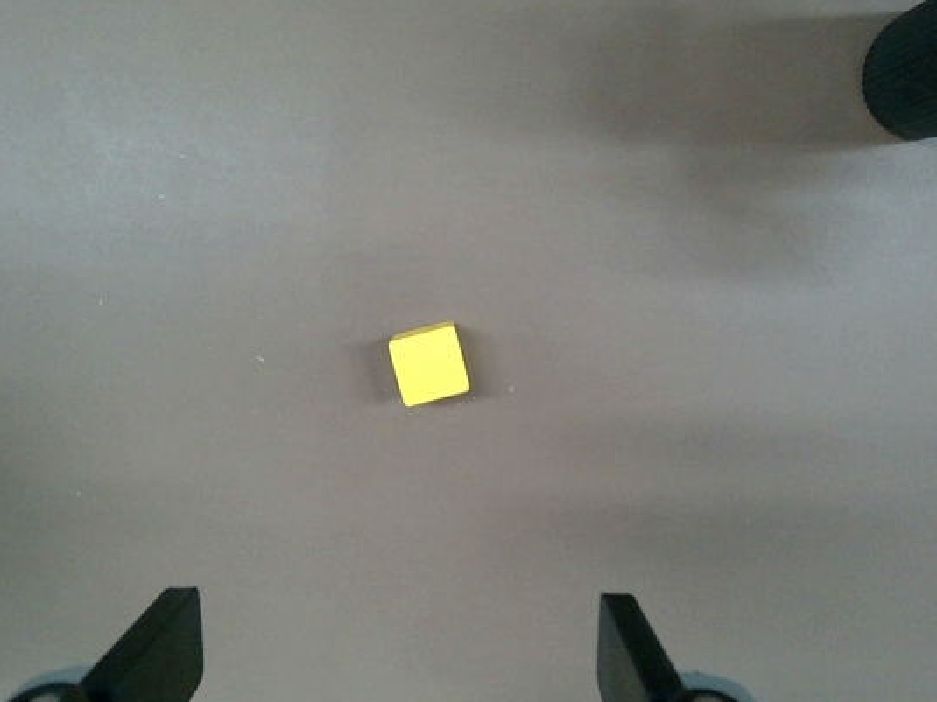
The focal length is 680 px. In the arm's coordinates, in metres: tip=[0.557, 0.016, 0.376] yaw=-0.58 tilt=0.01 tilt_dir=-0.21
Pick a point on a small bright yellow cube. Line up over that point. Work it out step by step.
Small bright yellow cube: at (429, 365)
Going straight down, the gripper lands at: (427, 396)
Error right in the image: about 0.002 m
Error up in the image: about 0.023 m
Image right, in the arm's axes = (cos(yaw), sin(yaw)) = (cos(-0.58), sin(-0.58)) = (0.836, -0.548)
Image up, in the arm's axes = (-sin(yaw), cos(yaw)) = (0.548, 0.836)
Move = error right * image right + error up * image up = 0.002 * (0.836, -0.548) + 0.023 * (0.548, 0.836) = (0.014, 0.018) m
New position = tip + move = (0.557, 0.016) + (0.014, 0.018) = (0.571, 0.034) m
Distance to move = sqrt(0.014^2 + 0.018^2) = 0.023 m
Already lined up (within 0.02 m)? 0.023 >= 0.02, so no
